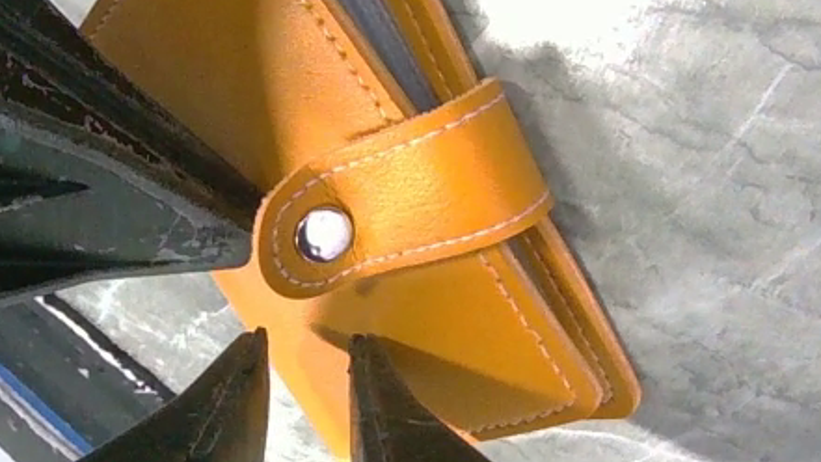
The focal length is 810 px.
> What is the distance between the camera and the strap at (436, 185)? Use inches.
4.6 in
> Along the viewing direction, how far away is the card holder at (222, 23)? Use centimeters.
13.1 cm
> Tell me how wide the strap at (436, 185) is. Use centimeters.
2.1 cm
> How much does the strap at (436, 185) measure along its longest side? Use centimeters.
4.4 cm
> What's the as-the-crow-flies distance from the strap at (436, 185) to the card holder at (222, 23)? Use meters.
0.045 m
